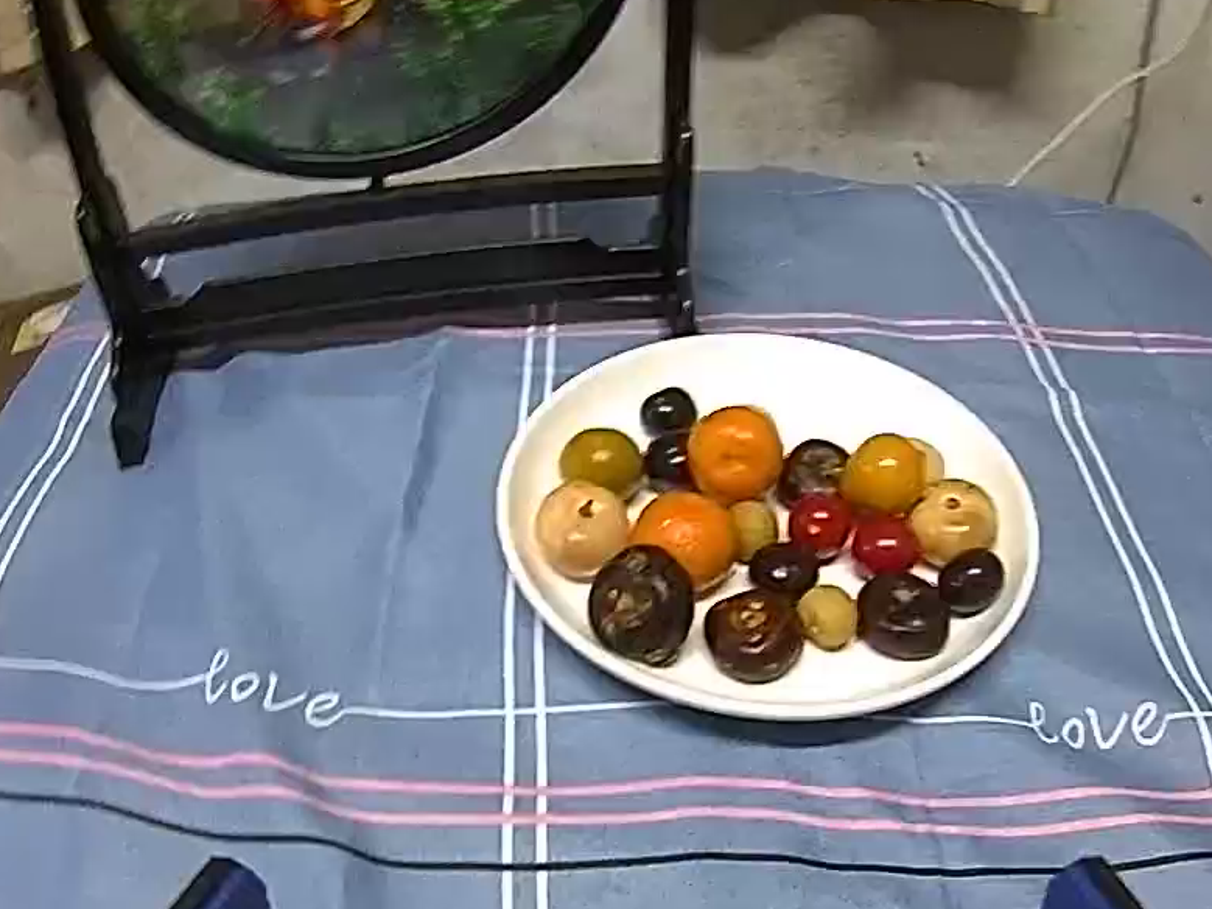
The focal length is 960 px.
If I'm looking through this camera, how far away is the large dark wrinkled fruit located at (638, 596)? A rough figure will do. About 15 in.
